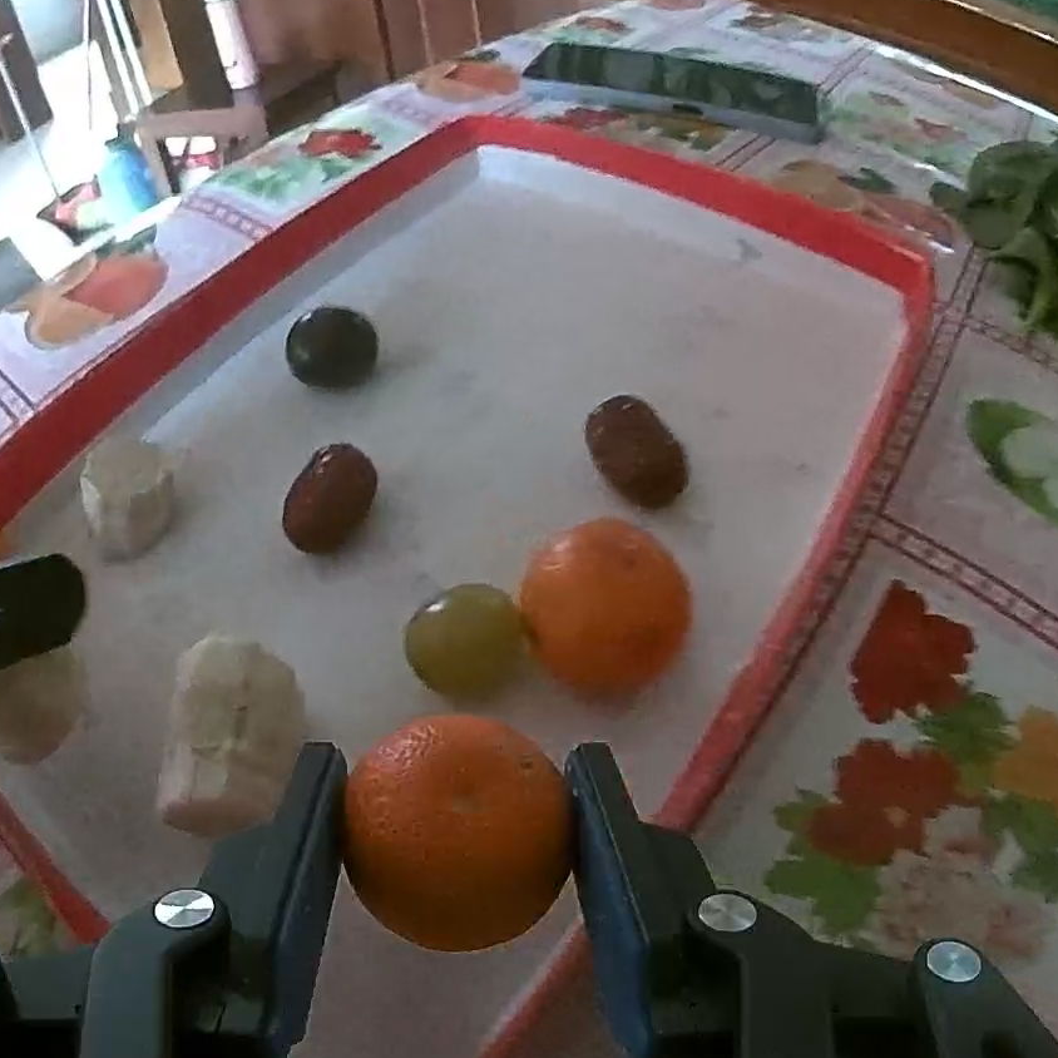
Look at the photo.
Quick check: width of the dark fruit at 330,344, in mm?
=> 28 millimeters
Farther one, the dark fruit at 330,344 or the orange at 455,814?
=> the dark fruit
